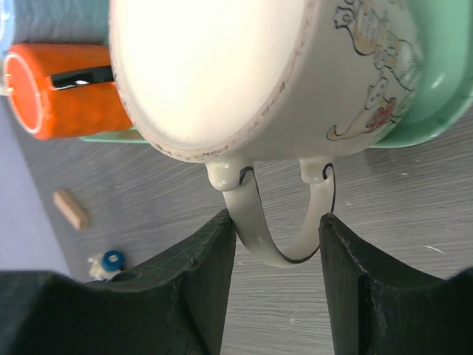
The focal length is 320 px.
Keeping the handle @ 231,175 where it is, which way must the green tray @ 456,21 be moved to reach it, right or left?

Left

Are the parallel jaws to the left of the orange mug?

No

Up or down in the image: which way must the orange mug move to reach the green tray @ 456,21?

Up

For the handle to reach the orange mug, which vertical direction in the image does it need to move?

Up

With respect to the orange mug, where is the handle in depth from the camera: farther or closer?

Closer

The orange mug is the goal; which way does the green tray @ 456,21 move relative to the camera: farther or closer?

Farther

